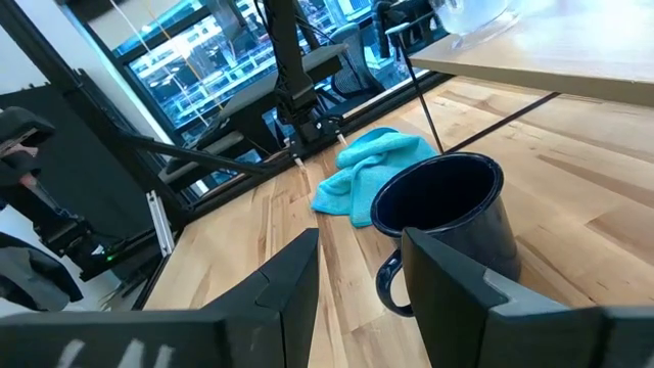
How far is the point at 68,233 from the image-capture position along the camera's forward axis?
2.472 ft

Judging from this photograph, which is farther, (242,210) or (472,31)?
(242,210)

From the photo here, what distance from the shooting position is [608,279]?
23.0cm

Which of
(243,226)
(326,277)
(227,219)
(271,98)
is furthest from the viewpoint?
(271,98)

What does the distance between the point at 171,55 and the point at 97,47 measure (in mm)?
735

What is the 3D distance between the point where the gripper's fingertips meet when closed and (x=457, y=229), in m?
0.13

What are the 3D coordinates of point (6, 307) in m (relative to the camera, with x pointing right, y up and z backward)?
(-2.240, -0.839, -2.250)

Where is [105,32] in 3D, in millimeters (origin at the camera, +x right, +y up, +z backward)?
(-2325, 1557, -3339)

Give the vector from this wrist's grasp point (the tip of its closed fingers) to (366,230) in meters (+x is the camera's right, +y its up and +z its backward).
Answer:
(0.031, -0.039, -0.308)

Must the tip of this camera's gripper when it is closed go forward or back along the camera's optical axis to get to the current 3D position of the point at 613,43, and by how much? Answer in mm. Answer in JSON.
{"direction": "forward", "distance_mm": 74}

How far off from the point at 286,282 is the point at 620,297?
10.21 inches

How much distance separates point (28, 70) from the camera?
296.2 centimetres

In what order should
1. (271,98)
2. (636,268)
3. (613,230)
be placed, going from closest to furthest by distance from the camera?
(636,268) < (613,230) < (271,98)

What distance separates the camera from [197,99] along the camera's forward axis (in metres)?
3.55

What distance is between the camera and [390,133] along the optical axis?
0.55 metres

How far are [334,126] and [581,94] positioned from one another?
0.61 meters

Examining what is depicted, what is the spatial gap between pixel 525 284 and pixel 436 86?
581mm

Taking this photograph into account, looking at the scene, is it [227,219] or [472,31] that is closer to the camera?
[472,31]

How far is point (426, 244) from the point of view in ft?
0.29

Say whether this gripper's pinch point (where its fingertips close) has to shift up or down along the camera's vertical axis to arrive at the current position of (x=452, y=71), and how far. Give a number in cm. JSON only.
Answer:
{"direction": "up", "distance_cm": 12.6}

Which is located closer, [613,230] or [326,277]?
[613,230]

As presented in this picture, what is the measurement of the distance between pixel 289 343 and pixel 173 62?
393.5 centimetres

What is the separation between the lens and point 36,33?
0.60m

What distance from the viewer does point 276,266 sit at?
75 millimetres

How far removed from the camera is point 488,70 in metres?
0.25

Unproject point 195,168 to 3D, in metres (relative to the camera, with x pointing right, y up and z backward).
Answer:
(-0.418, 0.050, -1.002)

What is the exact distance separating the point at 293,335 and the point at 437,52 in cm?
37.2
